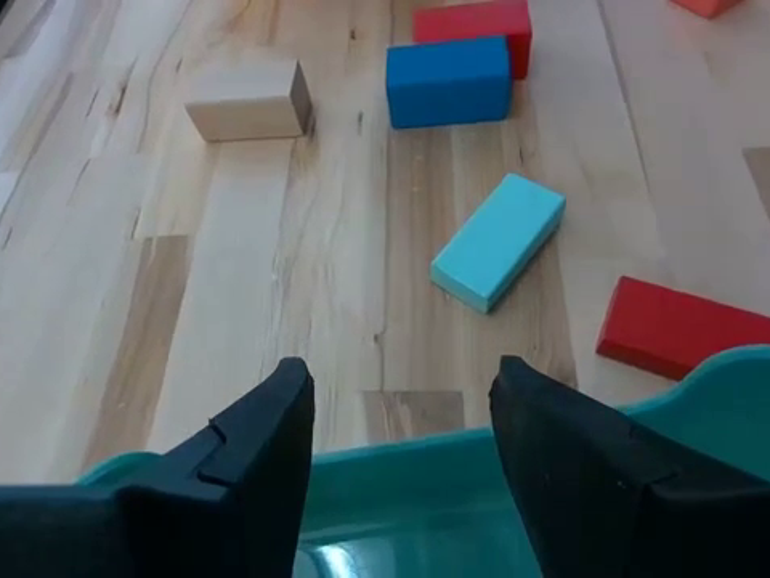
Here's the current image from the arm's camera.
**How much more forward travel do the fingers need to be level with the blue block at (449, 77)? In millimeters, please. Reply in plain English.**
The blue block at (449, 77): 175 millimetres.

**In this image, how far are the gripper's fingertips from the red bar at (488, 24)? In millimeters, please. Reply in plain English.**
About 229 millimetres straight-line.

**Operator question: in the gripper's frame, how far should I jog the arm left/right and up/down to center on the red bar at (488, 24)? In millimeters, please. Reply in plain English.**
Move 59 millimetres right and 95 millimetres up.

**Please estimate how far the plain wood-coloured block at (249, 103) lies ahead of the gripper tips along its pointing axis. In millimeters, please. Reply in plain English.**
193 millimetres along the approach axis.

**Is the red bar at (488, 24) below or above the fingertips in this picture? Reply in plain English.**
In the picture, the red bar at (488, 24) is above the fingertips.

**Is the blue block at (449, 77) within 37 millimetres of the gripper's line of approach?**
no

